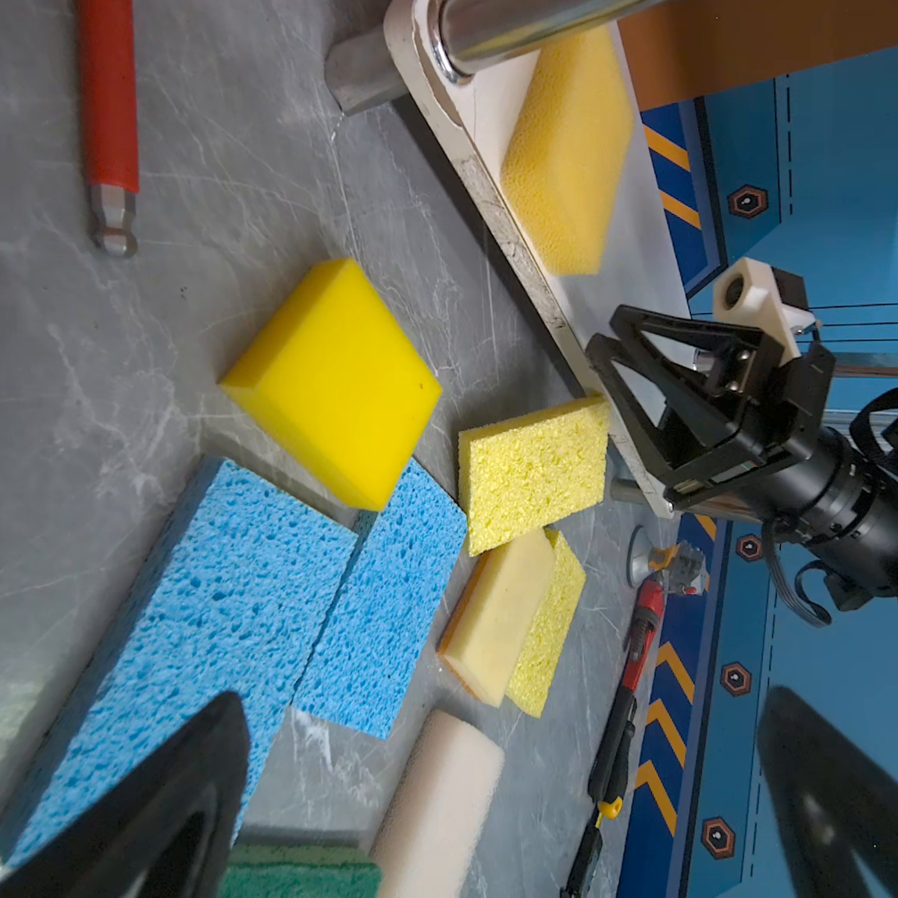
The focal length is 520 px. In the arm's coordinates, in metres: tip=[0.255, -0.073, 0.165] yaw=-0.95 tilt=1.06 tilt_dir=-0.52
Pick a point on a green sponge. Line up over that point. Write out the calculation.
Green sponge: at (266, 870)
Where the gripper would land: (97, 562)
Error right in the image ~ 0.043 m
Error up in the image ~ -0.130 m
Image right, in the arm's axes = (cos(yaw), sin(yaw)) = (cos(-0.95), sin(-0.95)) = (0.582, -0.813)
Image up, in the arm's axes = (-sin(yaw), cos(yaw)) = (0.813, 0.582)
Move = error right * image right + error up * image up = 0.043 * (0.582, -0.813) + (-0.130) * (0.813, 0.582) = (-0.081, -0.111) m
Target = tip + move = (0.255, -0.073) + (-0.081, -0.111) = (0.174, -0.184) m
Length of the move = sqrt((-0.081)**2 + (-0.111)**2) = 0.137 m
Lined up before moving (within 0.02 m)? 0.137 >= 0.02, so no
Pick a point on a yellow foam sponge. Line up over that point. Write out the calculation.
Yellow foam sponge: at (333, 382)
Where the gripper would land: (97, 562)
Error right in the image ~ 0.076 m
Error up in the image ~ 0.054 m
Image right, in the arm's axes = (cos(yaw), sin(yaw)) = (cos(-0.95), sin(-0.95)) = (0.582, -0.813)
Image up, in the arm's axes = (-sin(yaw), cos(yaw)) = (0.813, 0.582)
Move = error right * image right + error up * image up = 0.076 * (0.582, -0.813) + 0.054 * (0.813, 0.582) = (0.088, -0.030) m
Target = tip + move = (0.255, -0.073) + (0.088, -0.030) = (0.343, -0.103) m
Length of the move = sqrt(0.088**2 + (-0.030)**2) = 0.093 m
Lined up before moving (within 0.02 m)? 0.093 >= 0.02, so no
